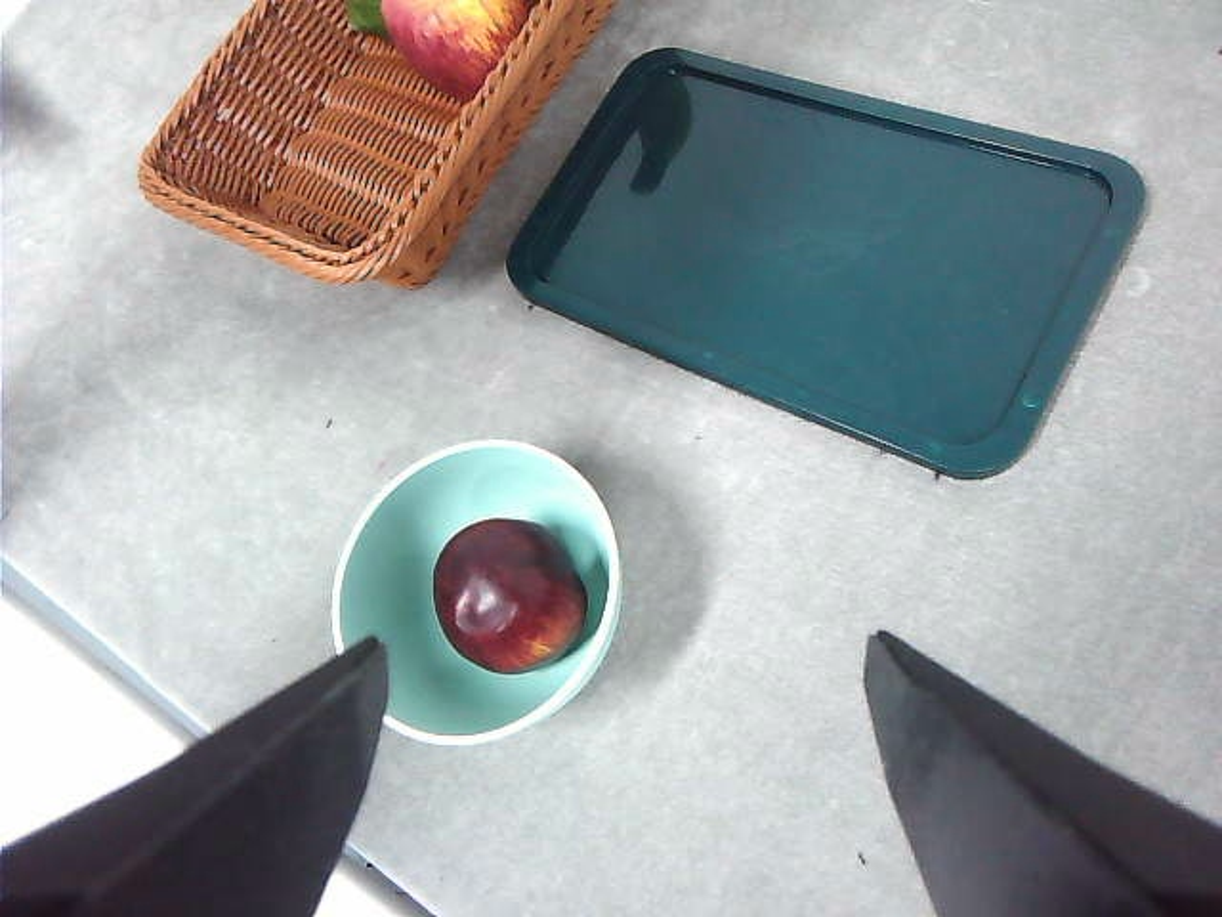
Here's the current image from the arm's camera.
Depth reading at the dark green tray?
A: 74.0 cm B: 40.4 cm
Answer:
B
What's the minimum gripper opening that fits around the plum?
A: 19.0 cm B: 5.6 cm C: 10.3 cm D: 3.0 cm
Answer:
B
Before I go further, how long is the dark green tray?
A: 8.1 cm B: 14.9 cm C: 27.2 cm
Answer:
C
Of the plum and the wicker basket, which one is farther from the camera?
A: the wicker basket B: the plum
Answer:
A
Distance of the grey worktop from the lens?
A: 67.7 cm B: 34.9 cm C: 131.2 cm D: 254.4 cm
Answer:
B
